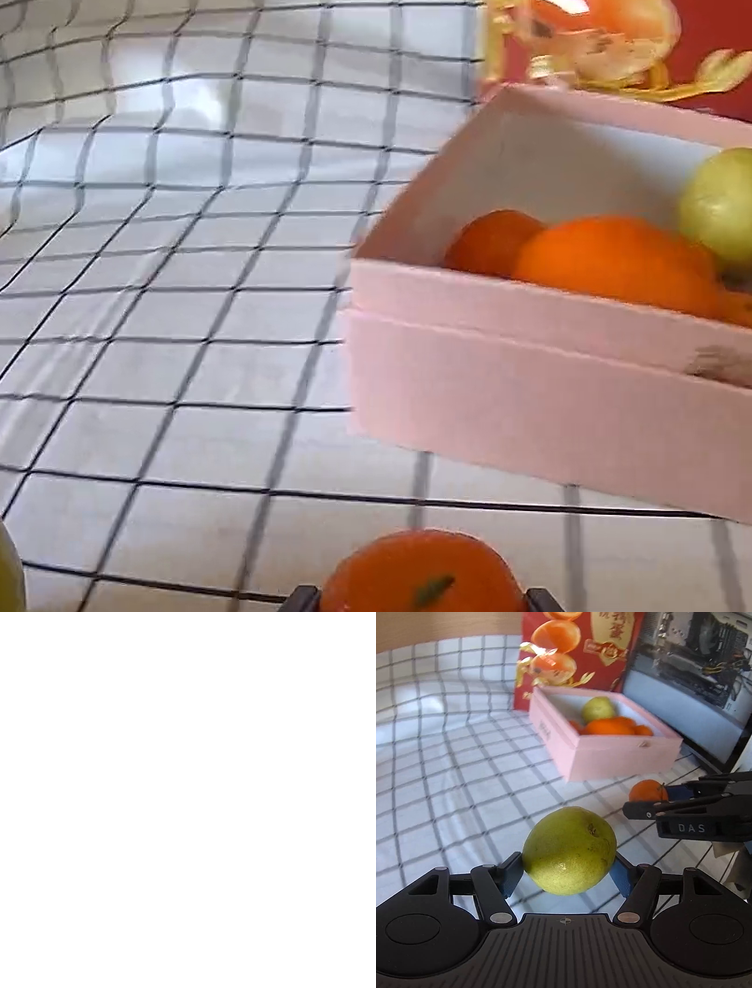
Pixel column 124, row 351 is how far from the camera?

284 mm

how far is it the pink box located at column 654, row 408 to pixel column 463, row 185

135 mm

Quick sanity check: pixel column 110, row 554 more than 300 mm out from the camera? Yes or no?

no

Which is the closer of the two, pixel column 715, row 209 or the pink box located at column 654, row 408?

the pink box located at column 654, row 408

